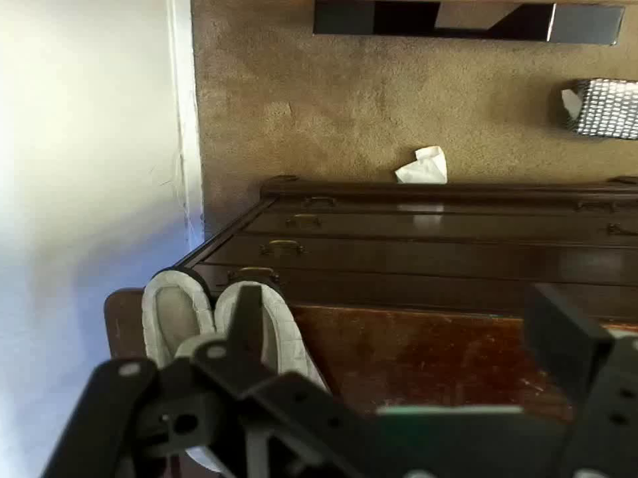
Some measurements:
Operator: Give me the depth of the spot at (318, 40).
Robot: In camera coordinates, the spot at (318, 40) has a depth of 120.2 centimetres.
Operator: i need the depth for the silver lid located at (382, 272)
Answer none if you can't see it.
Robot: none
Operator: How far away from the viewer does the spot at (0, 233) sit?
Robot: In this image, the depth of the spot at (0, 233) is roughly 72.0 centimetres.
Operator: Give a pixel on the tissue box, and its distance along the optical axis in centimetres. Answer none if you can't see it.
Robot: (616, 109), 102.9 centimetres
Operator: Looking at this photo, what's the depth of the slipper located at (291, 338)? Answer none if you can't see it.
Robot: Measured from the camera, the slipper located at (291, 338) is 51.0 centimetres away.
